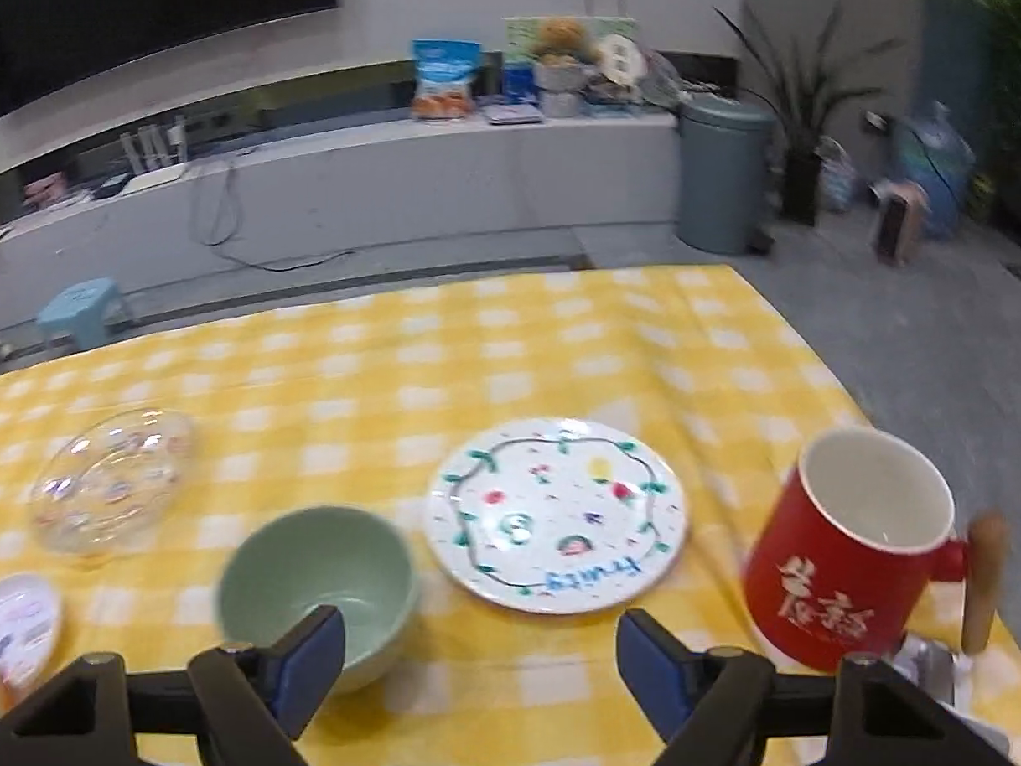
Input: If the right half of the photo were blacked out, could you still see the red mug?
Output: no
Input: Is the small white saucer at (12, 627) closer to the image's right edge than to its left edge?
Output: no
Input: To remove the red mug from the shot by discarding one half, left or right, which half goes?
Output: right
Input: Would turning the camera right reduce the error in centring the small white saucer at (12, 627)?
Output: no
